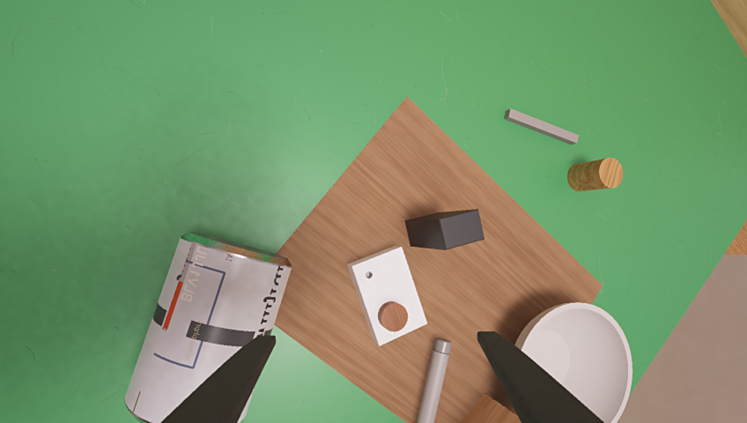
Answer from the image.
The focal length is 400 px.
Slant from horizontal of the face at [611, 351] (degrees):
64 deg
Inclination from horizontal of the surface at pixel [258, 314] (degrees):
39 deg
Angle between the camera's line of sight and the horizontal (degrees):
73 deg
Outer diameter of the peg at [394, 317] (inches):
1 inch
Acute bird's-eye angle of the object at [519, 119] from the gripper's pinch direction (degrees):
15 deg
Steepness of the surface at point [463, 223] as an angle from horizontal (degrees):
0 deg
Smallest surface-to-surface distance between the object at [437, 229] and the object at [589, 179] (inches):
6 inches
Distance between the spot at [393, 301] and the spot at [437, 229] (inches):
3 inches
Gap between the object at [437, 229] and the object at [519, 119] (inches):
4 inches
